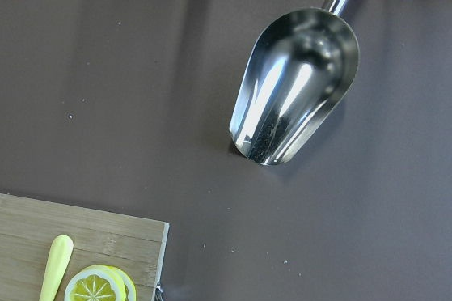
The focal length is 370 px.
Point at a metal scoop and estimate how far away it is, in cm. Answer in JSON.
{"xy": [303, 61], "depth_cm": 36.3}
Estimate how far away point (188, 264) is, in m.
0.380
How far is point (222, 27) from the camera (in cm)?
40.5
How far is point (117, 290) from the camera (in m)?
0.357
